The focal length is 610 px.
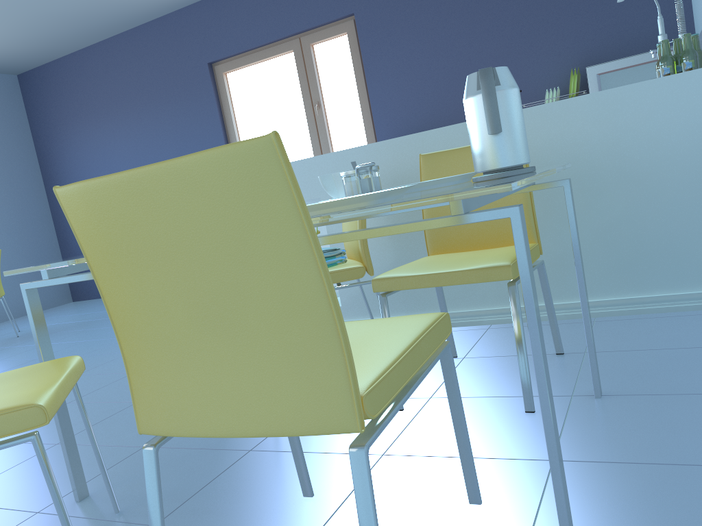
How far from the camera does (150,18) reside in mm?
5534

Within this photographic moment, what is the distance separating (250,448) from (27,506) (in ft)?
1.85

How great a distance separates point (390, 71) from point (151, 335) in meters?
4.22

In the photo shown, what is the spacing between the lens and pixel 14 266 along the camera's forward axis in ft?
20.4

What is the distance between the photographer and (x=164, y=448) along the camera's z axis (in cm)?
175

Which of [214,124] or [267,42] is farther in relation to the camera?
[214,124]

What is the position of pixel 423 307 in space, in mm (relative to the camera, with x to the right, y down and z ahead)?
(303, 185, 2545)

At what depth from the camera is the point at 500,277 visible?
4.85 feet

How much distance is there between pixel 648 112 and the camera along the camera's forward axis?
2054 millimetres

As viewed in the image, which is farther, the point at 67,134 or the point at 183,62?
the point at 67,134

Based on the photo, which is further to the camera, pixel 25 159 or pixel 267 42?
pixel 25 159

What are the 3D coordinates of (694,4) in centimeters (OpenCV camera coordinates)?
(204, -154, 361)

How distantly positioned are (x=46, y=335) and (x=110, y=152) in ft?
16.7

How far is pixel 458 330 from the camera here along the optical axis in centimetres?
243

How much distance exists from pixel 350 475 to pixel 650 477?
61 cm

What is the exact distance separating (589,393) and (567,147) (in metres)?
0.99

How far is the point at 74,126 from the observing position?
626 centimetres

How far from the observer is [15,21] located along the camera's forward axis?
4.99 meters

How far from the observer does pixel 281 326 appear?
738mm

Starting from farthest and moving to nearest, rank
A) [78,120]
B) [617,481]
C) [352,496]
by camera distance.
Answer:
[78,120]
[352,496]
[617,481]

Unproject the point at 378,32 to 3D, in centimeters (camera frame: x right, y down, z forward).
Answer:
(21, -177, 467)

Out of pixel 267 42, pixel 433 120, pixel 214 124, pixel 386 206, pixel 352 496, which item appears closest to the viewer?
pixel 386 206

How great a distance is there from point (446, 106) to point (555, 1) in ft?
3.27
